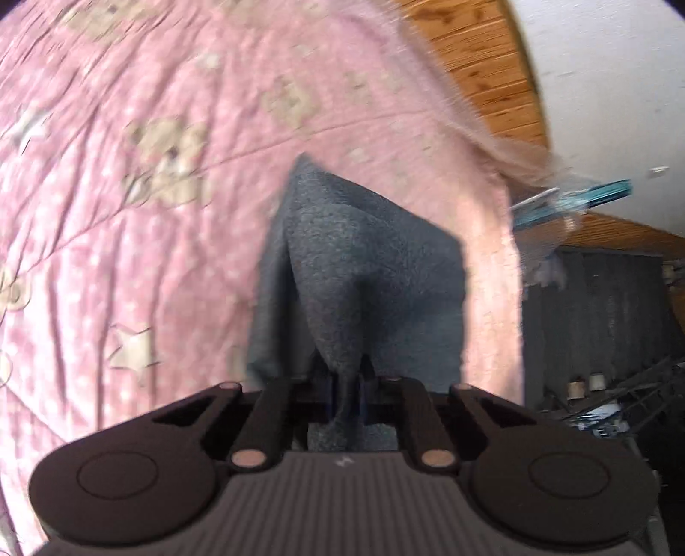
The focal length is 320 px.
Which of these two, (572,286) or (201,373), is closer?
(201,373)

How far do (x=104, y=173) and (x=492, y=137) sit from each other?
2.367 ft

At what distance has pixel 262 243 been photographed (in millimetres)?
181

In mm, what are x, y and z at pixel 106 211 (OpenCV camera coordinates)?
(-106, -36, 109)

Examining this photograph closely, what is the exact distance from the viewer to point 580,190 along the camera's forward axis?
3.109ft

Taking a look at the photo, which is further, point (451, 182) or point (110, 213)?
point (451, 182)

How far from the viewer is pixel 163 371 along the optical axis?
12.5cm

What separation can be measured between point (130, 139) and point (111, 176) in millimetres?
23

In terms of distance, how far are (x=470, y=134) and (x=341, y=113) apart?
42.1 centimetres

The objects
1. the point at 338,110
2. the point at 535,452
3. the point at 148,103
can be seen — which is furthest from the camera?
the point at 338,110

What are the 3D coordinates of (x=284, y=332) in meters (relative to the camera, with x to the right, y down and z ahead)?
(-0.031, 0.021, 0.158)

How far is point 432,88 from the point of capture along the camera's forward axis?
19.09 inches

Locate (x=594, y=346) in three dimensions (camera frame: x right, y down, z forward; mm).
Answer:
(1910, 420, 1859)

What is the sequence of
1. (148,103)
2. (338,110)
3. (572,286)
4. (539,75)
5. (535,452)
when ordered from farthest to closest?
(572,286)
(539,75)
(338,110)
(148,103)
(535,452)

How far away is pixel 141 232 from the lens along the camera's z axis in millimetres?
124

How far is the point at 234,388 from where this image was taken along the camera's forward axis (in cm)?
9.0

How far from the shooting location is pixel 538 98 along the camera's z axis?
0.52m

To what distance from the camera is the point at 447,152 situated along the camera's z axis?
0.54m

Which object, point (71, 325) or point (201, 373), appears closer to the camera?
point (71, 325)

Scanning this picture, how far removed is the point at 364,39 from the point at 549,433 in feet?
1.57

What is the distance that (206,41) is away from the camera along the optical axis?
15.3 centimetres

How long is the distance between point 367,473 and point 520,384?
3.361ft

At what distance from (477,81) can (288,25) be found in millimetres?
455
